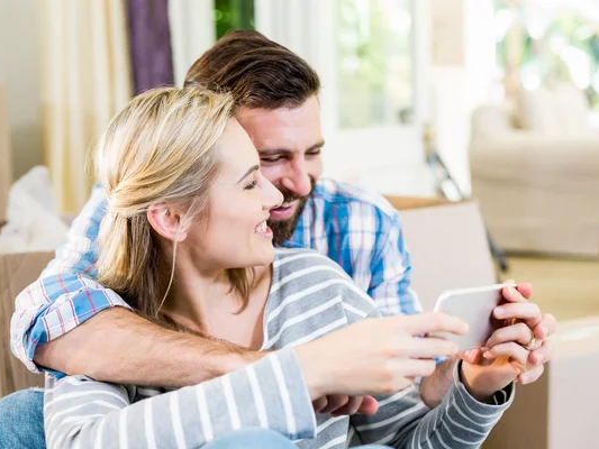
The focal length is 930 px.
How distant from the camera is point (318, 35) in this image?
12.4 feet

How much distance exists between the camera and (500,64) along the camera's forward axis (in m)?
7.99

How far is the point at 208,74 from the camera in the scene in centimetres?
151

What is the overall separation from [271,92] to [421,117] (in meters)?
2.96

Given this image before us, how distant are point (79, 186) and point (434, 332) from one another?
2.40 m

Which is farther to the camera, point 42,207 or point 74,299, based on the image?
point 42,207

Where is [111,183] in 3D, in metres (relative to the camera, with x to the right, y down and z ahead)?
(-0.24, -0.05, 1.19)

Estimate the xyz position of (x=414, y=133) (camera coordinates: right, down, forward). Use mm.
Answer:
(526, -420, 4287)

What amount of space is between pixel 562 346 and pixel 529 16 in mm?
7017

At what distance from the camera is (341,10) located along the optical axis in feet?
12.9

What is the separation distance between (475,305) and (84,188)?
2.32 metres

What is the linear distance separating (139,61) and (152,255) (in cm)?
209

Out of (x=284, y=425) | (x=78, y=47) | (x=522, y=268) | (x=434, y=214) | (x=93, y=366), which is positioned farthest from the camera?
(x=522, y=268)

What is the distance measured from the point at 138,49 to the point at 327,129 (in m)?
0.95

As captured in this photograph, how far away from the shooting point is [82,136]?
3155 millimetres

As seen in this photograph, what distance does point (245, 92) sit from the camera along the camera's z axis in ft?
4.83

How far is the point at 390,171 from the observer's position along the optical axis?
4.17m

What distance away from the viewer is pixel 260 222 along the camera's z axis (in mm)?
1164

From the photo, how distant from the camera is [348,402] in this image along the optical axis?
0.99m

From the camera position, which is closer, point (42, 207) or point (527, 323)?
point (527, 323)

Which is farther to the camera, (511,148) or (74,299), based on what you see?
(511,148)

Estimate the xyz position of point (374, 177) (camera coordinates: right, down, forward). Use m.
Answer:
(0.33, -0.20, 4.10)

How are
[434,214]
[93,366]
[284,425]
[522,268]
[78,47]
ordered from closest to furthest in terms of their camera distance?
[284,425] < [93,366] < [434,214] < [78,47] < [522,268]
